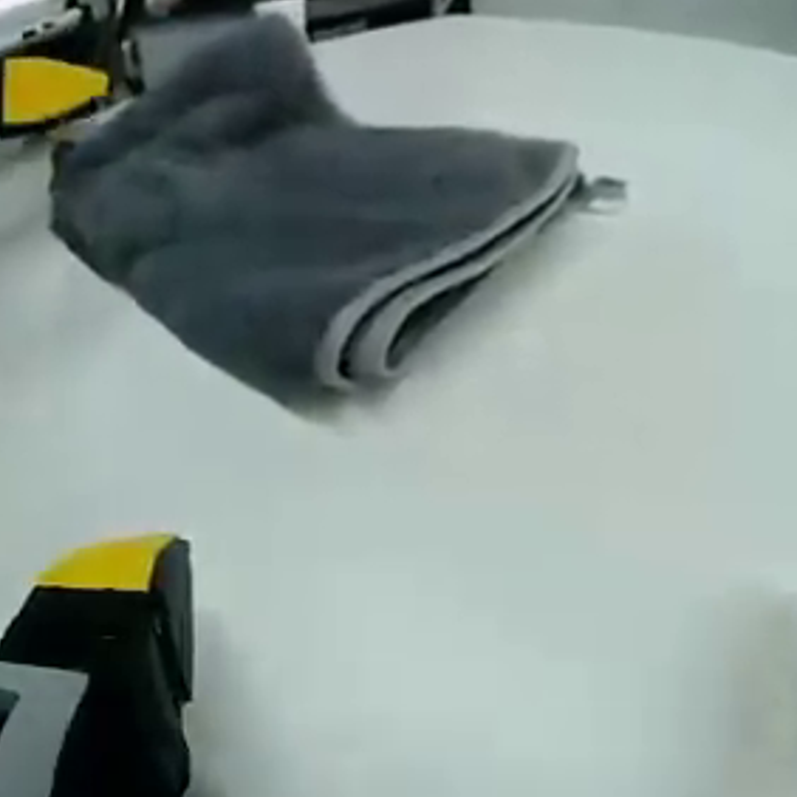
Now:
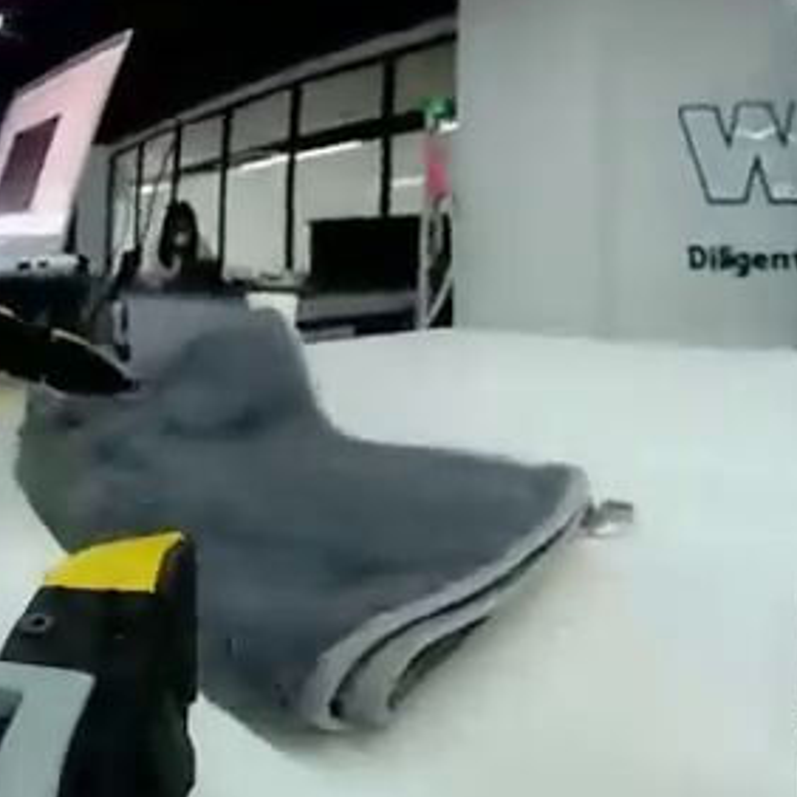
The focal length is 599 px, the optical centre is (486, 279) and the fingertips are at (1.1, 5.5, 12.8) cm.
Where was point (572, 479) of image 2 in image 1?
[563, 154]
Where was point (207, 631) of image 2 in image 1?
[231, 317]
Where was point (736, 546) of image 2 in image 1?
[735, 235]
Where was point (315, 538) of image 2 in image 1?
[321, 218]
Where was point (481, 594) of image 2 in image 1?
[473, 257]
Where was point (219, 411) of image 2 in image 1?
[232, 124]
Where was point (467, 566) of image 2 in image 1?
[460, 233]
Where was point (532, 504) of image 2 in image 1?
[521, 176]
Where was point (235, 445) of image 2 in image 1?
[249, 149]
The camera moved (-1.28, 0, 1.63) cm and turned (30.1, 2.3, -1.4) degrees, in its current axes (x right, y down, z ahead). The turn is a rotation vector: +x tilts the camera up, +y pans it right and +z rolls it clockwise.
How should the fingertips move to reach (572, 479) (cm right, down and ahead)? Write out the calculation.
In image 1: (563, 154)
Lens distortion: small
With the camera's turn undone = (563, 154) rotated by (-30.1, -2.3, 1.4) degrees = (539, 479)
Parallax in x = 539 - 572 = -33 px
Pixels from centre = 539 - 486 = 53 px
Depth = (focal length · move right - pixels from centre · move ahead) / parallax = (599 · (-1.28) - 53 · 1.63) / (-33) = (-766.72 - 86.39) / (-33) = -853.11 / (-33) = 25.9 cm
Right of the camera ≈ 3.9 cm
Down from the camera ≈ 9.0 cm
From the fingertips = (right, down, depth) - fingertips = (3.9, 9.0, 25.9) - (1.1, 5.5, 12.8) = (2.8, 3.5, 13.1) cm
If I closed now, would that point be between the fingertips? no
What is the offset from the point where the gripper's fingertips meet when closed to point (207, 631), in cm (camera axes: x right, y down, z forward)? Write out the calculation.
In image 1: (231, 317)
Lens distortion: too large to triangulate
Depth ≈ 14.1 cm
Right of the camera ≈ -8.3 cm
Down from the camera ≈ 10.5 cm
From the fingertips = (right, down, depth) - fingertips = (-8.3, 10.5, 14.1) - (1.1, 5.5, 12.8) = (-9.4, 5.0, 1.3) cm
If I closed now, would that point be between the fingertips? no
